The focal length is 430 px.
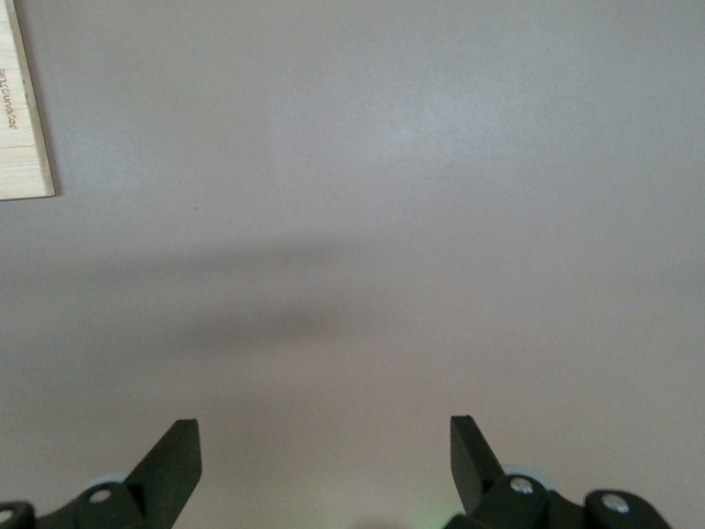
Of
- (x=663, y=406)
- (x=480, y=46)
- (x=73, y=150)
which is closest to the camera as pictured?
(x=480, y=46)

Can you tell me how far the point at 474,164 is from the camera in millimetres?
543

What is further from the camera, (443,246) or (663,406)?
(663,406)

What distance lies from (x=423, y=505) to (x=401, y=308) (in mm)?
322

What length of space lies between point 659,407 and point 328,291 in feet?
1.66

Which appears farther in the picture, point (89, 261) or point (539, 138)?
point (89, 261)

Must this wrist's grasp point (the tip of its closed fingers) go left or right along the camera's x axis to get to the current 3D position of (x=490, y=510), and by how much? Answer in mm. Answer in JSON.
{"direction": "right", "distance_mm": 42}

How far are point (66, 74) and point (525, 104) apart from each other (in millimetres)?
575

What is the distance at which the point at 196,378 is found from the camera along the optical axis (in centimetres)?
61.6

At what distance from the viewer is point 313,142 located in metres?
0.54

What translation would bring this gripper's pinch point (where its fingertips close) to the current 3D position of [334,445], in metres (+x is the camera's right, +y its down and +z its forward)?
(-0.020, 0.208, 0.470)

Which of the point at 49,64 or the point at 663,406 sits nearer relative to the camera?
the point at 49,64

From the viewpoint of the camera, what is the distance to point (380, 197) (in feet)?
1.82

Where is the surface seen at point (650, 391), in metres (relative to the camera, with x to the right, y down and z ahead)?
(0.423, 0.180, 0.605)

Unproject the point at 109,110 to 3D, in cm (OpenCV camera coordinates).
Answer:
(-31.3, -19.8, 53.8)

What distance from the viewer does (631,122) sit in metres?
0.53

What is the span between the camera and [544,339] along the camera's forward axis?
1.940 feet

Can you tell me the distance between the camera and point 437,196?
0.55m

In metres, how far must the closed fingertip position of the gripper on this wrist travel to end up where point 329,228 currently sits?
0.42

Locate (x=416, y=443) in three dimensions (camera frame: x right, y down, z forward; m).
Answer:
(0.092, 0.263, 0.631)

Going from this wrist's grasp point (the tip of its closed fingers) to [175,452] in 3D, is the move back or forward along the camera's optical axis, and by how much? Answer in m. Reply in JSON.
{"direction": "back", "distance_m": 0.035}

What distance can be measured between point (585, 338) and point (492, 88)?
0.36 m

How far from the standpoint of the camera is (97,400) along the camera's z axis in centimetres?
62.7

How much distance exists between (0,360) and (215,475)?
35.5 centimetres

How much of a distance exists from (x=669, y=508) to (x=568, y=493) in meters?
0.15

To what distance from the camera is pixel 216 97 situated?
53.3cm

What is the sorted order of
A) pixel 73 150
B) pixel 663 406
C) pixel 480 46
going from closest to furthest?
pixel 480 46 → pixel 73 150 → pixel 663 406
